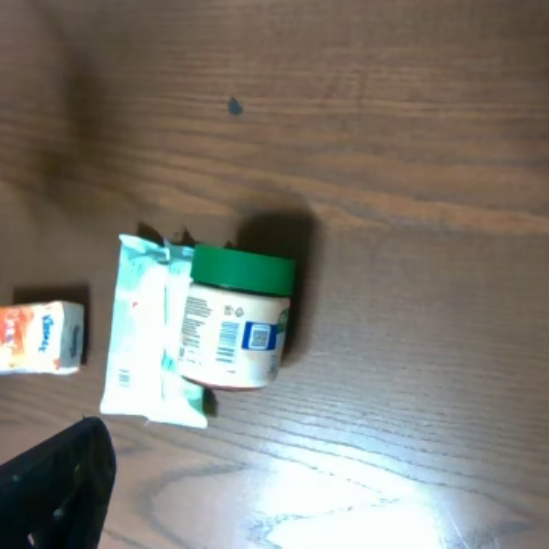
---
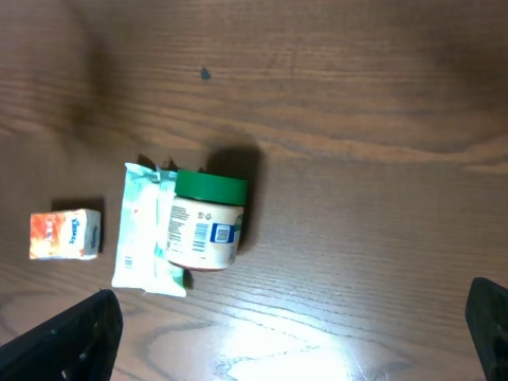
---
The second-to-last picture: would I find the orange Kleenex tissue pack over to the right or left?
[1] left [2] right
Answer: 1
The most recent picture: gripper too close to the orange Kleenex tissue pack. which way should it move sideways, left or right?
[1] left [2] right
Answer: 2
